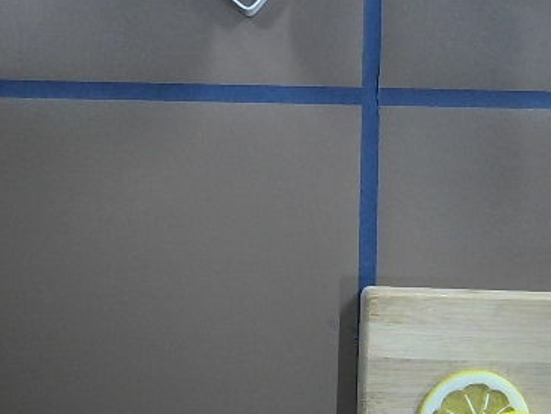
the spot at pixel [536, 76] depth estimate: 39 centimetres
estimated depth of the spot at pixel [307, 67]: 39 centimetres
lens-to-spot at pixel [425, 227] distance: 39 centimetres
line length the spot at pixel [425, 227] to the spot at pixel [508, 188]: 5 centimetres
